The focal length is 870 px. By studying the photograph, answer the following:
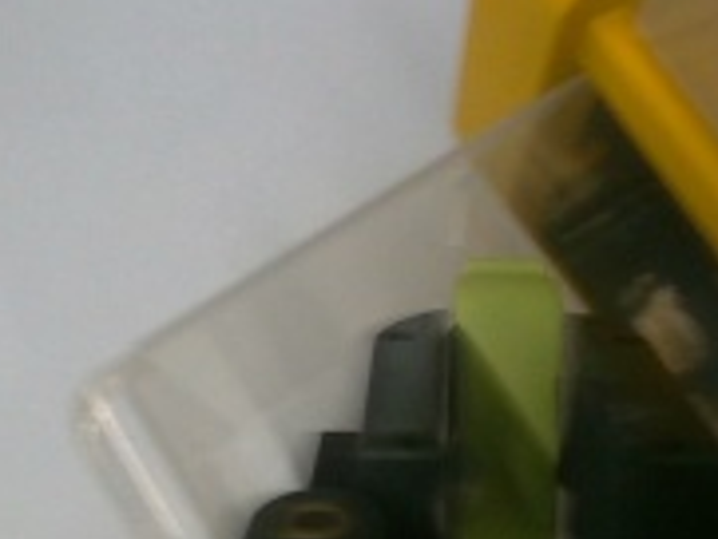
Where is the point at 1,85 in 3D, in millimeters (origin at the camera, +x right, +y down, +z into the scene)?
(-108, -56, 276)

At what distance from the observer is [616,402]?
77mm

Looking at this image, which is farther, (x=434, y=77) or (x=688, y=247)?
(x=434, y=77)

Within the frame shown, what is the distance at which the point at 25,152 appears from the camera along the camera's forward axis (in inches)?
10.54

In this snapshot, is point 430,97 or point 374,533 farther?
point 430,97

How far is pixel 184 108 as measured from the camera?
0.27 meters

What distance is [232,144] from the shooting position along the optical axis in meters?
0.27

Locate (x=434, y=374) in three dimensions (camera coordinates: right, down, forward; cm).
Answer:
(0.7, 1.0, 8.3)

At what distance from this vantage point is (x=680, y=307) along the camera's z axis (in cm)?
14.1

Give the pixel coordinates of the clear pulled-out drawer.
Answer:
(255, 358)

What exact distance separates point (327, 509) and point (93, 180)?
21.3cm

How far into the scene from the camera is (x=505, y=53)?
154 millimetres

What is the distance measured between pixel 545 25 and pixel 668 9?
0.061 ft

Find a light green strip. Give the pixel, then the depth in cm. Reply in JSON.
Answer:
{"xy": [501, 461], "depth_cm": 8.3}

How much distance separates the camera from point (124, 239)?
0.26 metres

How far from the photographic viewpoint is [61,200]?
0.26m

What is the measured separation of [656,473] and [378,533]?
0.076 ft

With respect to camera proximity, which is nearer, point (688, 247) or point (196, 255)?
point (688, 247)

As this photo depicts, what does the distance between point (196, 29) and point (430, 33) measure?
7.3 centimetres
